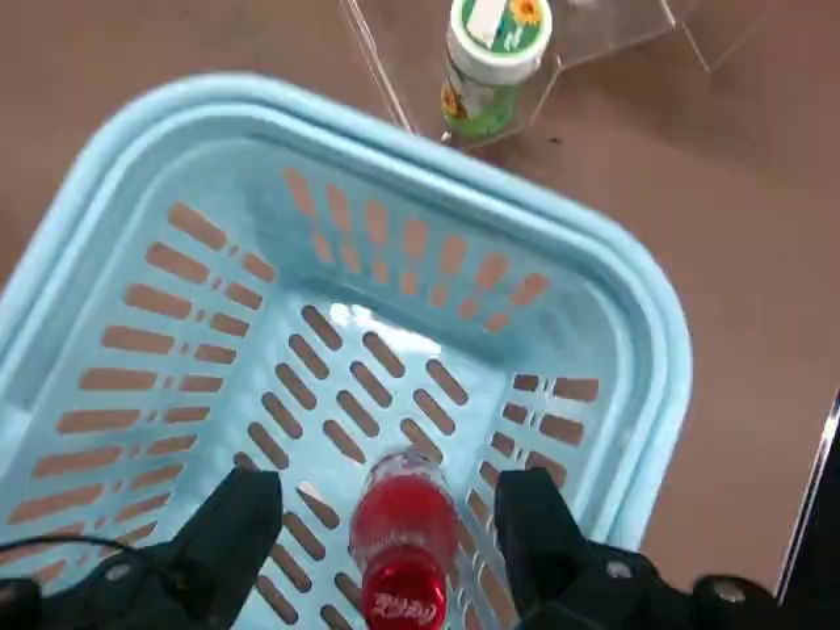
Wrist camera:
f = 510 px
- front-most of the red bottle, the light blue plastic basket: The red bottle
